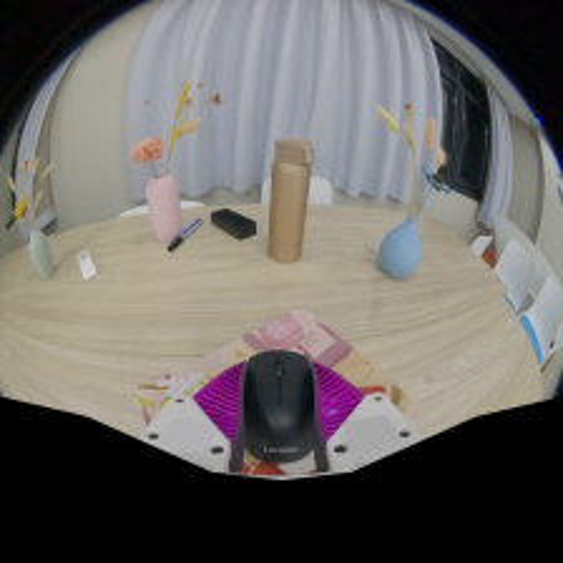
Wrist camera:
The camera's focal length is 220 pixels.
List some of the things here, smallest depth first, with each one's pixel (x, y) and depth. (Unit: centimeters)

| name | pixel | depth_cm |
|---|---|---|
| dried flower | [390, 121] | 22.7 |
| dried flower | [149, 149] | 27.7 |
| colorful floral mouse pad | [297, 330] | 27.9 |
| brown thermos bottle | [292, 164] | 29.2 |
| blue vase | [400, 252] | 34.8 |
| pink vase | [162, 197] | 36.0 |
| white chair | [320, 189] | 100.1 |

